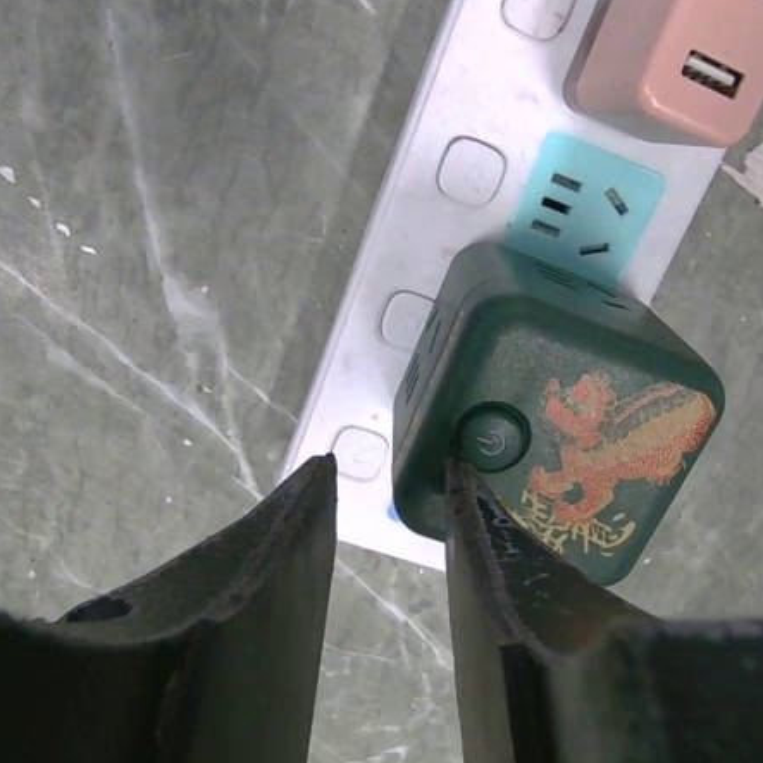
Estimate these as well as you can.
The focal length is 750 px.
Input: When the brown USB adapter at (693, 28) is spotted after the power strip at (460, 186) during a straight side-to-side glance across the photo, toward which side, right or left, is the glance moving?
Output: right
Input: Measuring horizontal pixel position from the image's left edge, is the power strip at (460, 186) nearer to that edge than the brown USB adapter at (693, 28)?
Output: yes
